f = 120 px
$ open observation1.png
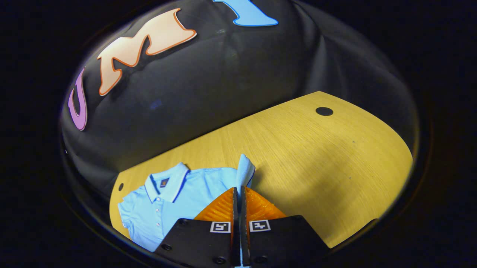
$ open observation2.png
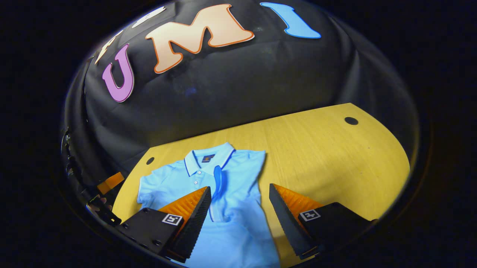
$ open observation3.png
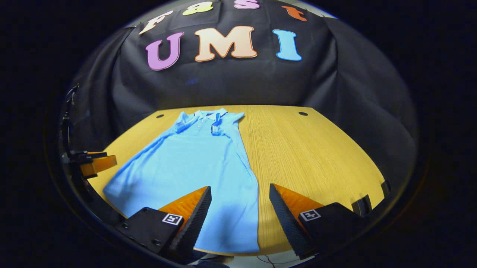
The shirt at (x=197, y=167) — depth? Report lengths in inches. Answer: 10.7 in.
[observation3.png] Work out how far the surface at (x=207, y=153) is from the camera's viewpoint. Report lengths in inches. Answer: 12.4 in.
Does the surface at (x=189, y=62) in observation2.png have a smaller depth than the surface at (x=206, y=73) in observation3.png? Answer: Yes.
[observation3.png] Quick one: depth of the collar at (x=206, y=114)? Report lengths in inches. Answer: 21.9 in.
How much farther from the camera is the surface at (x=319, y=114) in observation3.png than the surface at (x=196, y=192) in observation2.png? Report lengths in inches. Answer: 17.8 in.
